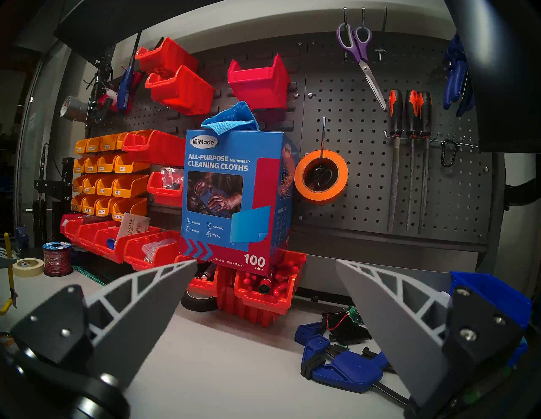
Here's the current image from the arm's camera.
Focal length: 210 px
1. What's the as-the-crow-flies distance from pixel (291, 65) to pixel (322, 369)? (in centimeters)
65.8
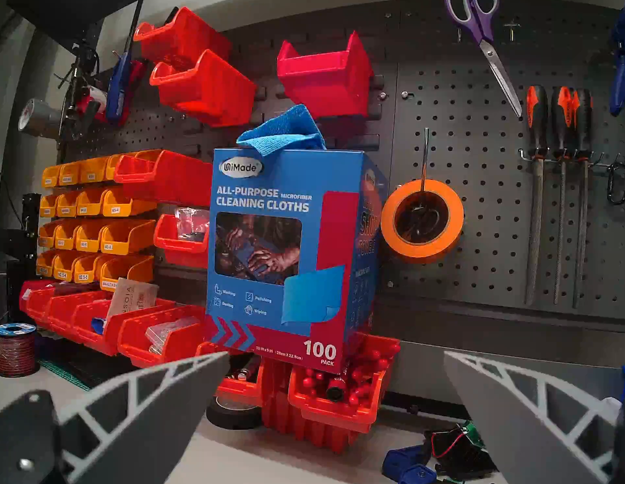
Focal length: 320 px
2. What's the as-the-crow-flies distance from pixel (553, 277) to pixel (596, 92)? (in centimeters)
28.7
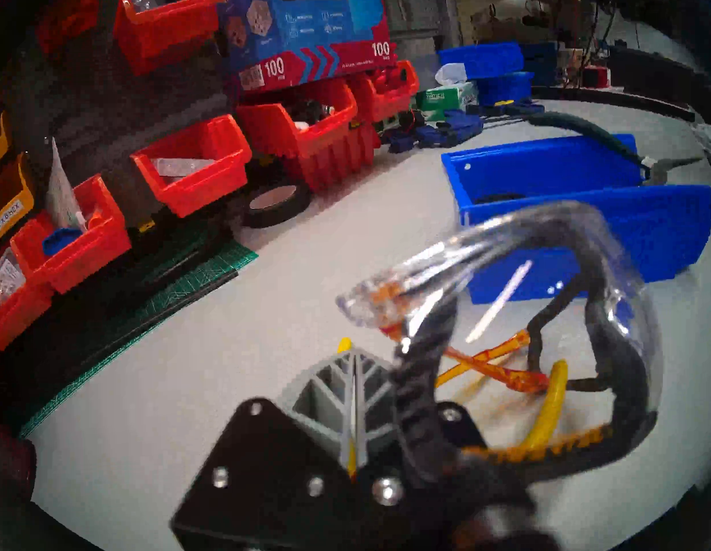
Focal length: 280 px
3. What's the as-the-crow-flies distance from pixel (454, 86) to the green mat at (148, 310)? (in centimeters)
75.7
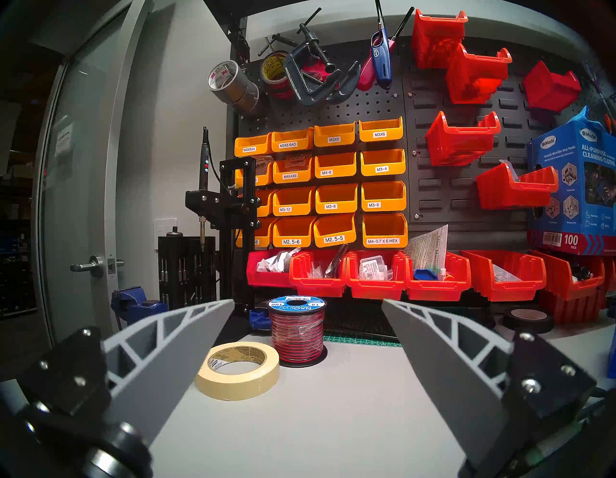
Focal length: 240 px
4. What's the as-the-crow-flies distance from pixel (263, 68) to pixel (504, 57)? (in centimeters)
53.7
